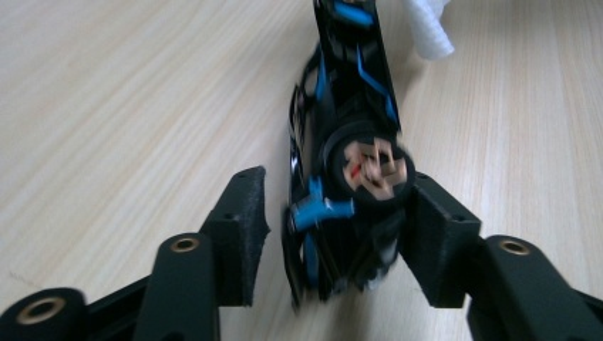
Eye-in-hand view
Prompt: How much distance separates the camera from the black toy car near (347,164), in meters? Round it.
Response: 0.07

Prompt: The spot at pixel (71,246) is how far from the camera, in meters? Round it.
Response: 0.14

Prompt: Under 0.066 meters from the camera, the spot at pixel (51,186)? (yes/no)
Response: no

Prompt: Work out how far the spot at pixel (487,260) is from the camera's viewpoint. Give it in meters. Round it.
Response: 0.06

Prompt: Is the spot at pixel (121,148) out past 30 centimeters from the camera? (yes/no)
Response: no

